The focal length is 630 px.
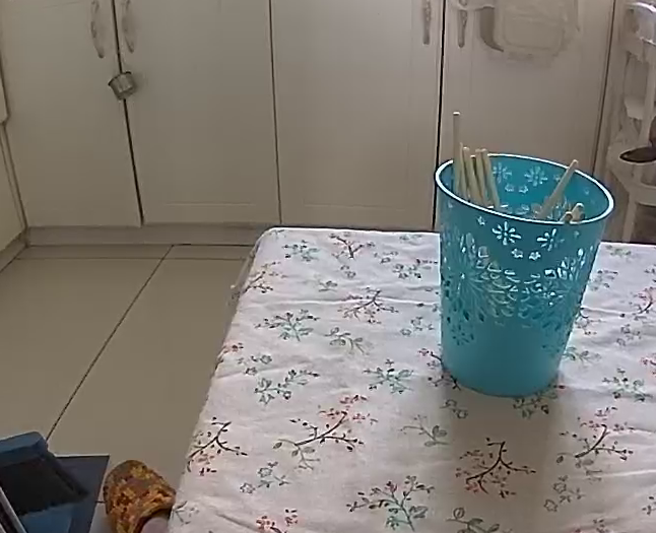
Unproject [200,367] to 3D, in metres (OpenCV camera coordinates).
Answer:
(-0.254, 0.196, 1.211)

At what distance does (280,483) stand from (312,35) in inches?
44.45

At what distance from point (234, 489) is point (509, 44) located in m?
1.070

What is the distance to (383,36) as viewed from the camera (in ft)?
4.253

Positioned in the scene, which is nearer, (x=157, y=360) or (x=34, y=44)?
(x=157, y=360)

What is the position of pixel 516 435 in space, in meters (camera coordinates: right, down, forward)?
(0.139, 0.121, 0.432)

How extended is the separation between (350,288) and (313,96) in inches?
34.48

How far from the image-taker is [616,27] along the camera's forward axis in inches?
47.11

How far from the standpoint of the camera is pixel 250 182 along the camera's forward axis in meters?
1.509

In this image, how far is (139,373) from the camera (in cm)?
119.8

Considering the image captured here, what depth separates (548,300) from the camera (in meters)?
0.418

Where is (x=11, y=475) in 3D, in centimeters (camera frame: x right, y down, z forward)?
(-40.9, 25.4, 69.4)

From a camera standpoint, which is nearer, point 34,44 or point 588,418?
point 588,418

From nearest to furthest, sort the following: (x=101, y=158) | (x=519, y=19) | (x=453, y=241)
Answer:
(x=453, y=241) < (x=519, y=19) < (x=101, y=158)

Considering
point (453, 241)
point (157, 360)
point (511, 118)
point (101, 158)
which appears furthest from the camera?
point (101, 158)

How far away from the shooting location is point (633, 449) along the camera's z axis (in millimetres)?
409

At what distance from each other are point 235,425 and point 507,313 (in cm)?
21.2

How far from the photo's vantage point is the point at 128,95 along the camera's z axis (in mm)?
1420

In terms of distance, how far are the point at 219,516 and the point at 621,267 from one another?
51.2 centimetres

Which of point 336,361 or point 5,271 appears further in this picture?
point 5,271

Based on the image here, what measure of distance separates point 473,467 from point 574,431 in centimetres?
9.1

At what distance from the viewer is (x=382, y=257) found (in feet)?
2.182

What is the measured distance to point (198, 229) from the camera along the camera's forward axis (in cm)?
160.0
